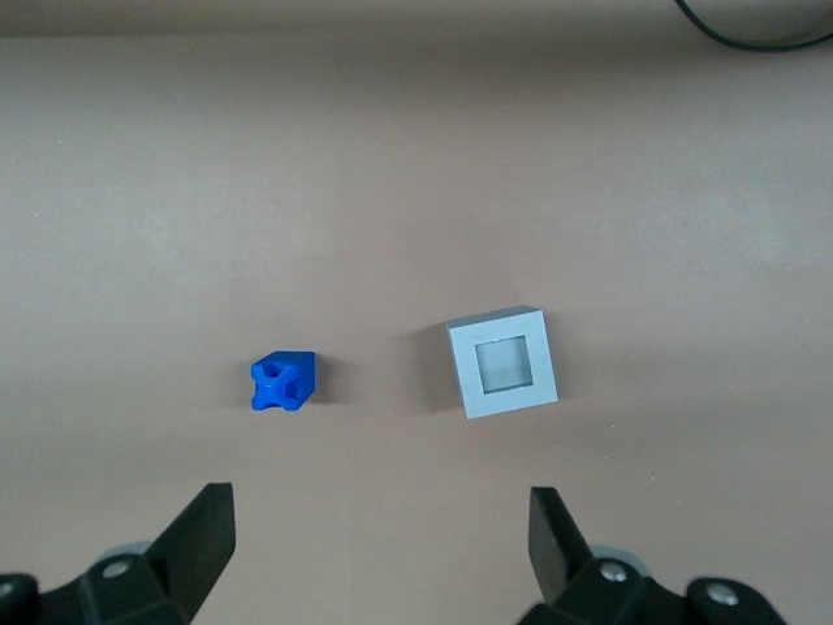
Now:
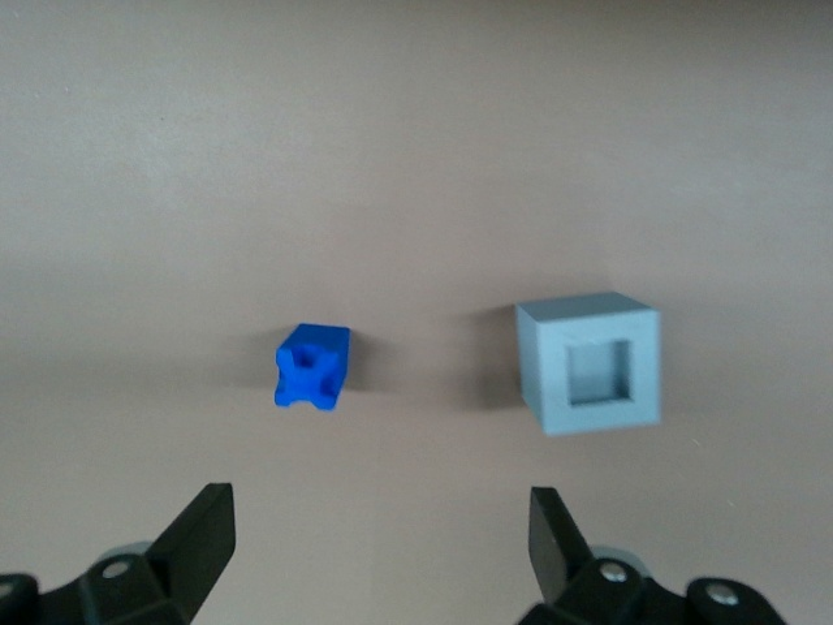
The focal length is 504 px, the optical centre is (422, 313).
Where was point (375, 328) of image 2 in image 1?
[334, 350]
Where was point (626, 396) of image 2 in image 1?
[530, 382]
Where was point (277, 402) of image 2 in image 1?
[254, 408]
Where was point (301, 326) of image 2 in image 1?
[275, 352]
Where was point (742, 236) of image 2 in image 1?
[619, 252]
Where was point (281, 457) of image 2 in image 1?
[267, 464]
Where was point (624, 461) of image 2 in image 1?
[553, 447]
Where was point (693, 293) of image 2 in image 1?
[587, 301]
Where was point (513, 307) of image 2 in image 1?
[443, 325]
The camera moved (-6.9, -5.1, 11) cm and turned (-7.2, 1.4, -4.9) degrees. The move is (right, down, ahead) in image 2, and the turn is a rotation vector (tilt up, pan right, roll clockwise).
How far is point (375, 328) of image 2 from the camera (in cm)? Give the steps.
In image 1: (334, 350)
Lens distortion: small
Corrected for the turn = (334, 350) rotated by (7.2, -1.4, 4.9) degrees = (321, 278)
Shift in x = 321 - 375 = -54 px
Pixels from centre = 321 - 422 = -101 px
Depth = (focal length * move right - pixels from centre * move ahead) / shift = (504 * (-6.9) - (-101) * 11) / (-54) = (-3477.6 - (-1111)) / (-54) = -2366.6 / (-54) = 43.8 cm
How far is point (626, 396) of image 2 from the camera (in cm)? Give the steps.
In image 1: (530, 382)
Lens distortion: small
Corrected for the turn = (530, 382) rotated by (7.2, -1.4, 4.9) degrees = (513, 326)
Shift in x = 513 - 626 = -113 px
Pixels from centre = 513 - 422 = 91 px
Depth = (focal length * move right - pixels from centre * move ahead) / shift = (504 * (-6.9) - 91 * 11) / (-113) = (-3477.6 - 1001) / (-113) = -4478.6 / (-113) = 39.6 cm
